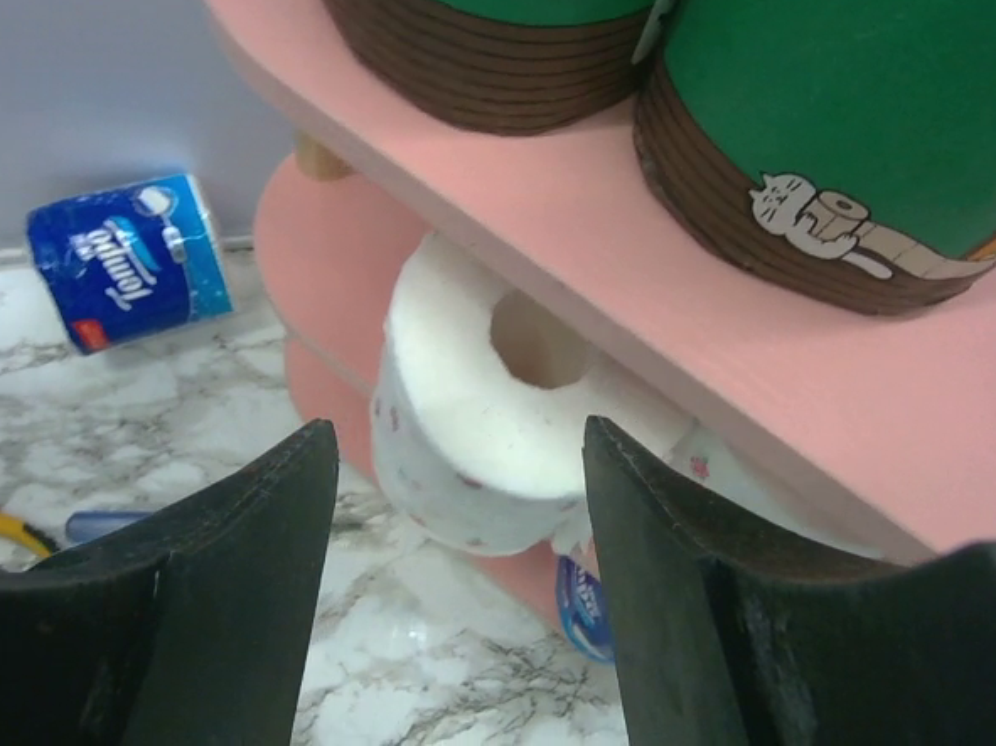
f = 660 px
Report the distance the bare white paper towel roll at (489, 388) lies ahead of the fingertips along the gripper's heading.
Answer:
Roughly 0.045 meters.
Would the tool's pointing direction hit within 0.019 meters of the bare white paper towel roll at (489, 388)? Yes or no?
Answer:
No
